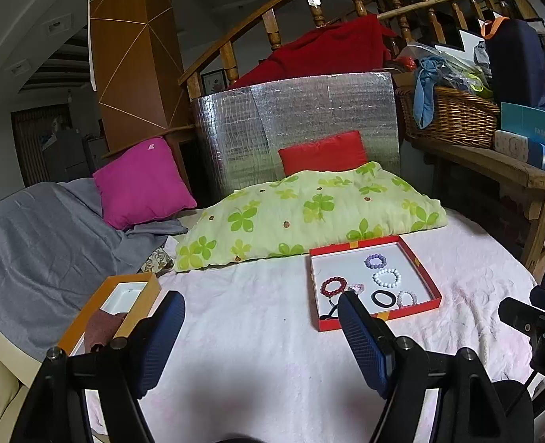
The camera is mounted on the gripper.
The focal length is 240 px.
Question: When you look at this picture and think about how far things are from the camera, which would you say is nearer, the spot at (x=362, y=420) or the spot at (x=175, y=382)?
Answer: spot at (x=362, y=420)

Question: So how far away from us is the spot at (x=291, y=178) in this picture, in inches? Digits only.
Answer: 35.4

Question: Guess how far the spot at (x=290, y=89) is from the lens. Answer in inches. Digits only.
Answer: 41.3

Question: What's the depth of the spot at (x=367, y=419) in this frame, in inches? Digits only.
Answer: 9.8

Question: Camera distance of the spot at (x=378, y=322), in inches? Digits only.
Answer: 3.4

Question: Estimate, in the real 3D scene, the distance from the spot at (x=291, y=178) to the spot at (x=367, y=419). Answer in inches. Digits only.
Answer: 31.3

Question: From where this photo was taken, how far away is the spot at (x=256, y=44), in inches? Digits only.
Answer: 136.1

